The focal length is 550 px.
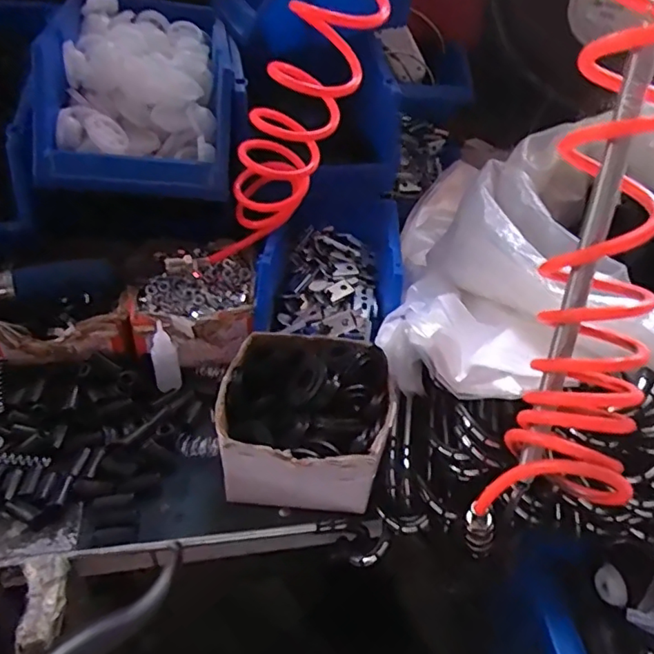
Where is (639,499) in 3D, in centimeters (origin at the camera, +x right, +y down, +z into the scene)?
(24.1, 13.3, 42.6)

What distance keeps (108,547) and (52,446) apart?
5.07 inches

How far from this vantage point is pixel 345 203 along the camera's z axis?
0.72 meters

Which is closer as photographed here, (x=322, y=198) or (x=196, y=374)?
(x=196, y=374)

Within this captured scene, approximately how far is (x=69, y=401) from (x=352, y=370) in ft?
0.90

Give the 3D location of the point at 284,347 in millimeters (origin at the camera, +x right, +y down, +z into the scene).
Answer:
(-41, 20, 532)

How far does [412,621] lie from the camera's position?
60.5 cm

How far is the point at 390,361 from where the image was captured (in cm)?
50.3

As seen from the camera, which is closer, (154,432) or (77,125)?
(154,432)

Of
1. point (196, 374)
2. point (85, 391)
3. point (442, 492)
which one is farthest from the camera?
point (196, 374)

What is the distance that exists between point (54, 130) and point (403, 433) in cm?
48.7

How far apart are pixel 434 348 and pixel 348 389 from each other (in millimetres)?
85

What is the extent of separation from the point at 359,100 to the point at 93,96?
0.31 meters

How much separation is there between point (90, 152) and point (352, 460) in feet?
1.48

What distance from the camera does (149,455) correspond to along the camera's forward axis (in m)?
0.50

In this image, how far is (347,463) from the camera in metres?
0.43

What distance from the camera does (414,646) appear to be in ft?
1.97

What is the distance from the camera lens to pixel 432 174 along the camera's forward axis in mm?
885

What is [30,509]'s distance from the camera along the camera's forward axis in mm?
450

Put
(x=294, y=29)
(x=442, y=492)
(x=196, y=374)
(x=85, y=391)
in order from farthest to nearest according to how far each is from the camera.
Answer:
1. (x=294, y=29)
2. (x=196, y=374)
3. (x=85, y=391)
4. (x=442, y=492)

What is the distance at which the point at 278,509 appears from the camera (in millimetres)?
476

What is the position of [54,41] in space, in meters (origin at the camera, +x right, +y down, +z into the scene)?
(-0.295, -0.309, 0.594)

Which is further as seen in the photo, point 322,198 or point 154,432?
point 322,198
